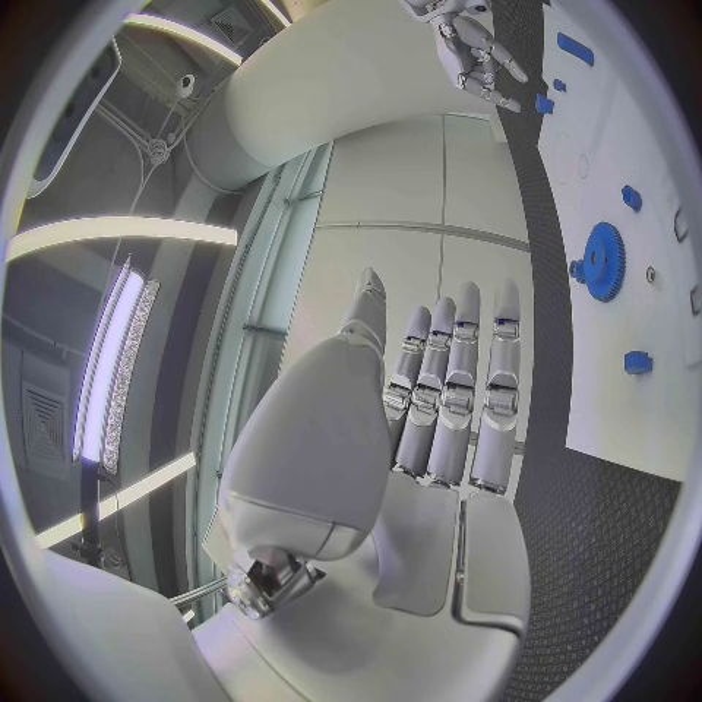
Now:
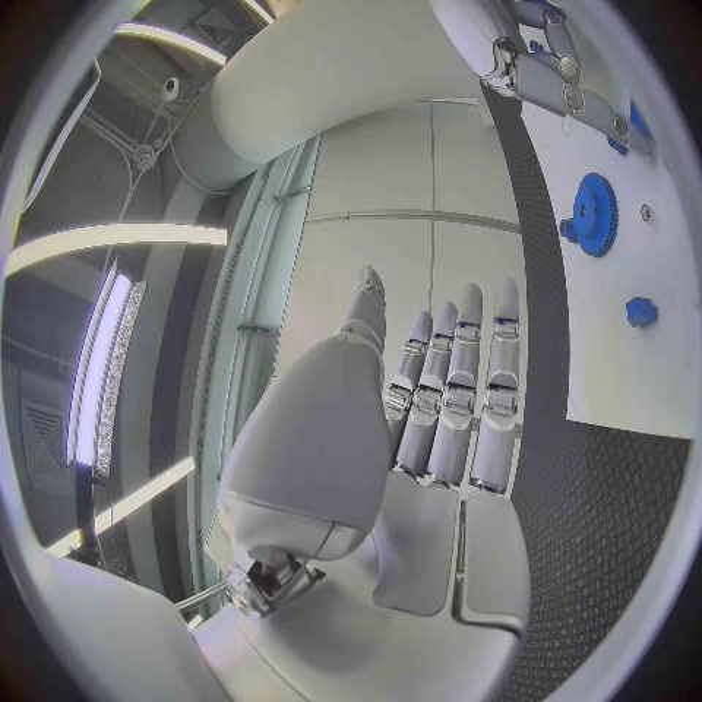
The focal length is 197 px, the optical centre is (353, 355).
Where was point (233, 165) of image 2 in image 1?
[245, 166]
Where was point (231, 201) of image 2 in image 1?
[242, 201]
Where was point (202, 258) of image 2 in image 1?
[211, 256]
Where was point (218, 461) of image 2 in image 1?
[218, 458]
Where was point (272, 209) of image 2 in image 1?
[282, 212]
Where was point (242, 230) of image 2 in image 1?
[251, 231]
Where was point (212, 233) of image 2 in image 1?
[222, 232]
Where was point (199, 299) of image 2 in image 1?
[206, 296]
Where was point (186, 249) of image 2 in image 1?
[195, 247]
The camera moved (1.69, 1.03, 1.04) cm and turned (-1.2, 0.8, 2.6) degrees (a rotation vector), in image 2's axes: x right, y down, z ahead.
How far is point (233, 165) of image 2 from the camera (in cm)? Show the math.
Same point in image 1: (245, 166)
Lens distortion: too large to triangulate
Depth by eye ≈ 128.1 cm
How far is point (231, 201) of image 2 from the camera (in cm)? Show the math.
Same point in image 1: (242, 201)
Lens distortion: too large to triangulate
Depth by eye ≈ 160.9 cm
